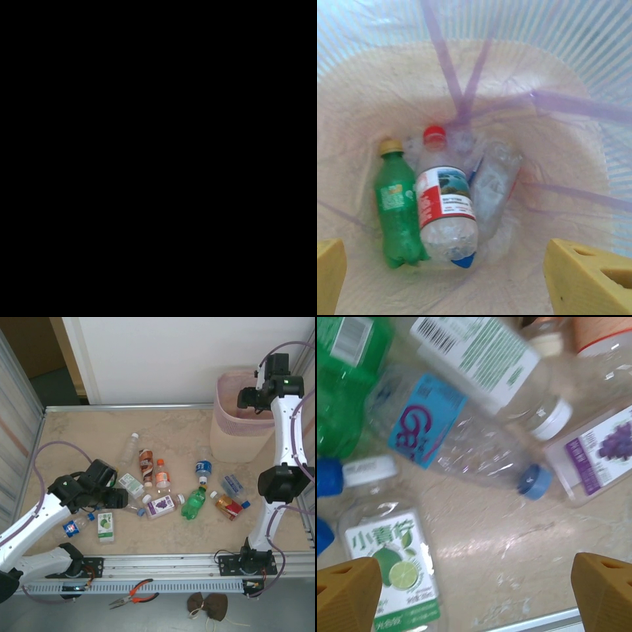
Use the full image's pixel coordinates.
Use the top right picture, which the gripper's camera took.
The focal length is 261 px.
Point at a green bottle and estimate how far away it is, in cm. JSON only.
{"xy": [395, 211], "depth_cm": 31.5}
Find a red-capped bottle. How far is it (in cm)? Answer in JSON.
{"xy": [444, 198], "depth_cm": 26.9}
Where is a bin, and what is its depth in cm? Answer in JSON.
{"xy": [332, 132], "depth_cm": 24.2}
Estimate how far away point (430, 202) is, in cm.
27.2
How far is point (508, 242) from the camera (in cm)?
35.0
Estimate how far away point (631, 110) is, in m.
0.14
